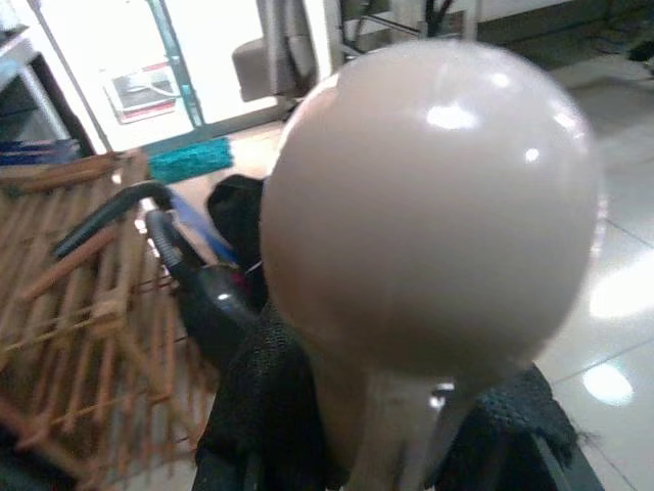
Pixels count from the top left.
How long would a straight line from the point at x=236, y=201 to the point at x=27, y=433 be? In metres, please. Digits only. 0.534
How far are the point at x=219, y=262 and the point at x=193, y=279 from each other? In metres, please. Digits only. 0.076
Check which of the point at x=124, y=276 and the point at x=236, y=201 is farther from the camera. point at x=236, y=201
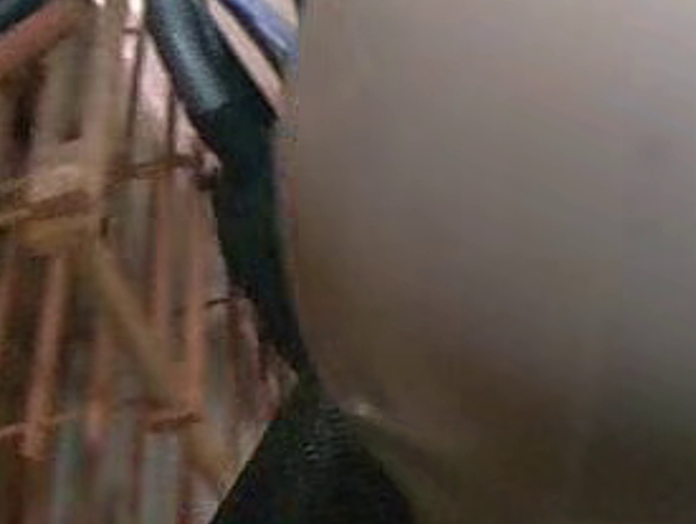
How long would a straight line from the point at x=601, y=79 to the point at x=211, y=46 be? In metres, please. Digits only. 0.794
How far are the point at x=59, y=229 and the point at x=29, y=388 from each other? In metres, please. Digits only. 0.260
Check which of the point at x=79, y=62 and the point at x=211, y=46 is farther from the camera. point at x=211, y=46
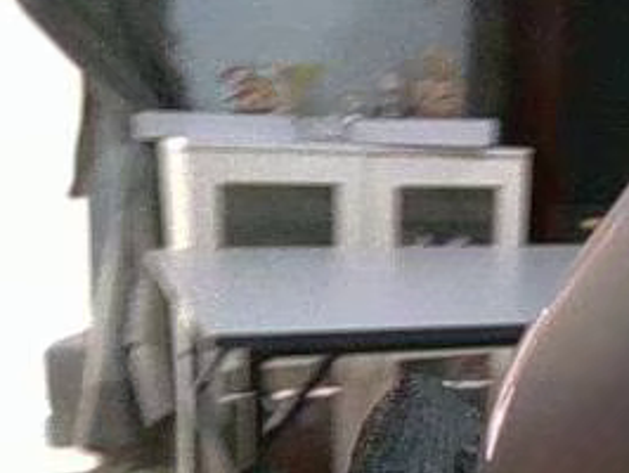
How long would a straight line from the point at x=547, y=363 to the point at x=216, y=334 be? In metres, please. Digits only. 0.900
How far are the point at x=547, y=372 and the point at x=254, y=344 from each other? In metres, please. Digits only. 0.895
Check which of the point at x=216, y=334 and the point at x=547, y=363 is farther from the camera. point at x=216, y=334
